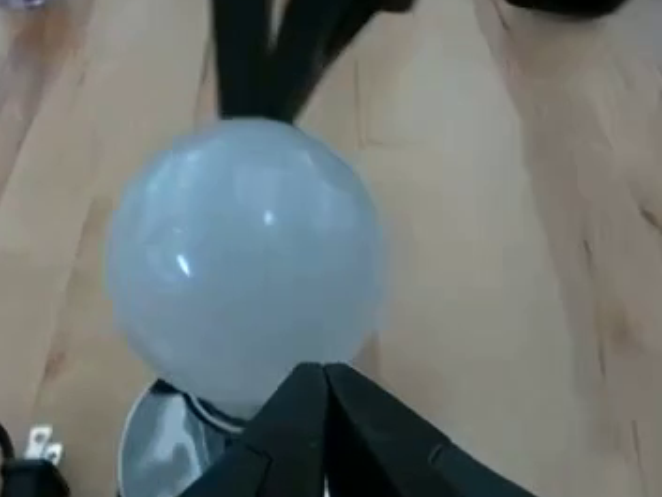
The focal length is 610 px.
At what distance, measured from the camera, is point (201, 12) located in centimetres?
40.6

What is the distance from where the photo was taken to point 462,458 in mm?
70

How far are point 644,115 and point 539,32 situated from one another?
0.090m

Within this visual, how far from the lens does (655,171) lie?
1.110 feet

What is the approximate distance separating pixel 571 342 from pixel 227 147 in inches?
7.79

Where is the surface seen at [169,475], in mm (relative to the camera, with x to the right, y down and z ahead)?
(-56, 79, 202)

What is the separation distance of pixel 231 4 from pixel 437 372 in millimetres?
163

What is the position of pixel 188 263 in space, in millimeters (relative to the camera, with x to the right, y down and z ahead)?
(-27, 3, 111)

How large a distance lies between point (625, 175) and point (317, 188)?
0.264 metres

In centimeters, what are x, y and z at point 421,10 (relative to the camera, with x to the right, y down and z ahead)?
(5.8, -15.9, 42.4)

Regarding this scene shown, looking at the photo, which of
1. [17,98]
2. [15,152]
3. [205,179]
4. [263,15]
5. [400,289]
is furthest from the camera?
[17,98]

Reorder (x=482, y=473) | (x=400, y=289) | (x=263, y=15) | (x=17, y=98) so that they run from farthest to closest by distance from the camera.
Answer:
(x=17, y=98)
(x=400, y=289)
(x=263, y=15)
(x=482, y=473)

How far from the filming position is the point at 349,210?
0.126 m

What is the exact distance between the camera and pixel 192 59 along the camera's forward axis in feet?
1.223

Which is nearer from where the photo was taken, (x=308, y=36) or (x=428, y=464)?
(x=428, y=464)

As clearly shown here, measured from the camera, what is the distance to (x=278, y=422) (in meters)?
0.078

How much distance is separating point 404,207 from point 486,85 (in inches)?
4.55

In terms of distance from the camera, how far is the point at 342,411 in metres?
0.084

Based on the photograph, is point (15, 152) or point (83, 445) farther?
point (15, 152)

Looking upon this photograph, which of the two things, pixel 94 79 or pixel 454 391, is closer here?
pixel 454 391

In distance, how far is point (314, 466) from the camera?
6.6 centimetres

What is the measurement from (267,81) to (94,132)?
7.97 inches

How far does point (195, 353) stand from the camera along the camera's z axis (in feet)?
0.377
